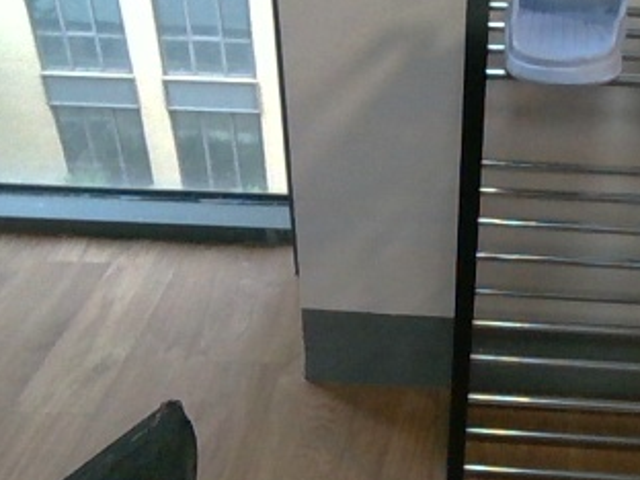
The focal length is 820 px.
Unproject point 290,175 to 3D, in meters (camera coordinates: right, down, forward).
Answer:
(-0.029, -0.067, 0.874)

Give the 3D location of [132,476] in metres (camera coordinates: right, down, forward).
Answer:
(-0.019, 0.024, 0.086)

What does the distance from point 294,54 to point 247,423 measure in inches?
17.02

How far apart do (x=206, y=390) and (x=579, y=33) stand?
649 millimetres

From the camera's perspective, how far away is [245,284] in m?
1.247

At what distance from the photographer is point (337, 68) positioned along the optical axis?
0.803 m

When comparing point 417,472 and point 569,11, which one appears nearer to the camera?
point 569,11

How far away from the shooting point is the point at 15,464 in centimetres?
96.4

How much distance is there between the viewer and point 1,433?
1011 mm

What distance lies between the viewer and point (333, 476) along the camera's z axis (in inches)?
35.02

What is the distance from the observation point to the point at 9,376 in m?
1.106

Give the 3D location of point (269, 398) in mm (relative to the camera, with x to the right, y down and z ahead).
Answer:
(-58, 193, 1011)

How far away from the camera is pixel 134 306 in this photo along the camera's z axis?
122.1cm

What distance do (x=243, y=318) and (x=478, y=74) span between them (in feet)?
2.137

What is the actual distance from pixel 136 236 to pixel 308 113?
26.80 inches

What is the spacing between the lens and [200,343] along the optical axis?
3.687 feet

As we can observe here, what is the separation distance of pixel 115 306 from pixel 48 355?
0.125 m

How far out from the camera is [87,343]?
3.774 ft

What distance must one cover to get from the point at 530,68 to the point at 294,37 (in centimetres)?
29.4
